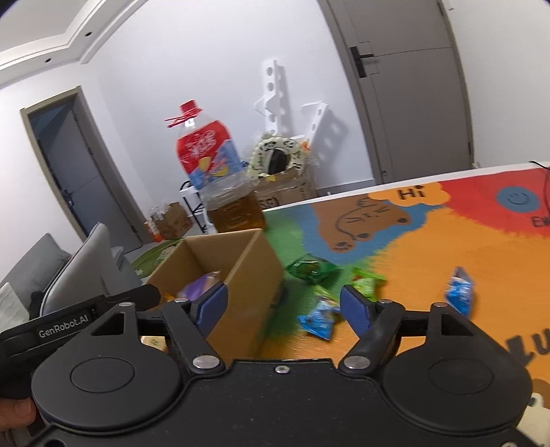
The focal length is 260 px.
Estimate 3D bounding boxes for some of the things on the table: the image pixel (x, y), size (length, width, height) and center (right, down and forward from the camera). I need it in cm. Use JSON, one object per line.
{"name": "blue snack packet", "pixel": [320, 322], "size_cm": [5.1, 4.1, 2.8], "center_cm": [5.4, 10.5, 27.6]}
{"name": "dark green snack packet", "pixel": [311, 269], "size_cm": [5.7, 3.5, 3.2], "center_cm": [5.0, 6.5, 34.3]}

